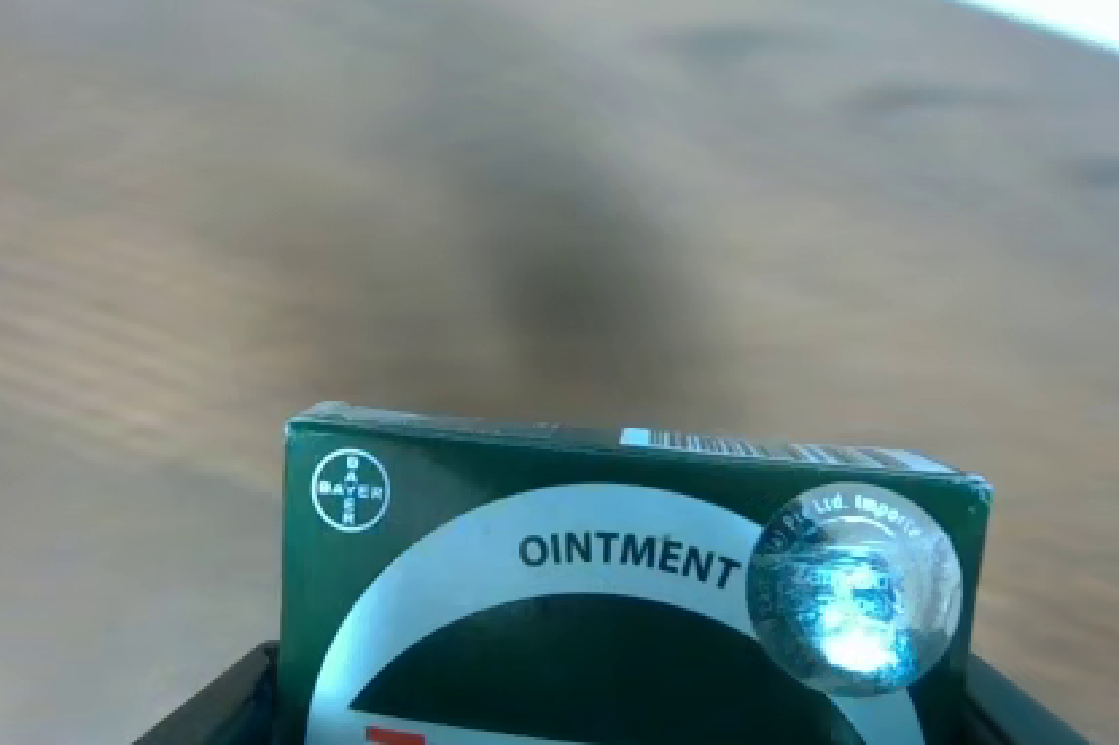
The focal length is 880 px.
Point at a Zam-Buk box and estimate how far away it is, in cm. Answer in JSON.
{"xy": [630, 625], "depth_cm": 7.8}
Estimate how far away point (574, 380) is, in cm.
34.0
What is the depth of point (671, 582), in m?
0.077
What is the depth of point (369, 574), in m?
0.080
